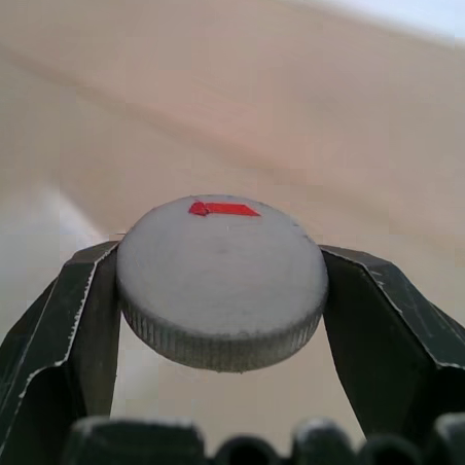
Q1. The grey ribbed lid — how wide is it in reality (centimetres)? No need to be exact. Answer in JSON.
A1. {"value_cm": 4}

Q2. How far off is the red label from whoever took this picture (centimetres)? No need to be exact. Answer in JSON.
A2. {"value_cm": 10}

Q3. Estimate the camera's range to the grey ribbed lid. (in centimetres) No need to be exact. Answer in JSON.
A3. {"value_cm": 8}

